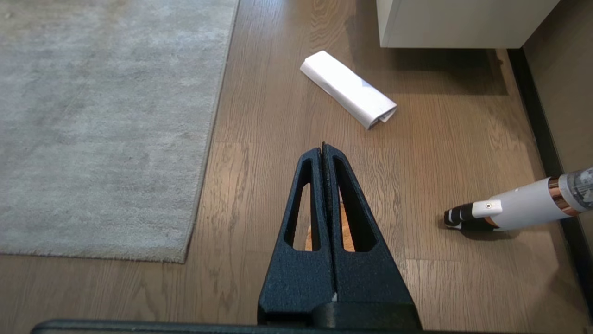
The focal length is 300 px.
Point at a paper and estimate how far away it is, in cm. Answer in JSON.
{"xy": [369, 105], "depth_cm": 83.8}
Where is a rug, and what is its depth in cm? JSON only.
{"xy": [112, 64], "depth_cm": 98.1}
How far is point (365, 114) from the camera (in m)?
0.831
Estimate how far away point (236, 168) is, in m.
0.812
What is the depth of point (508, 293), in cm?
65.5
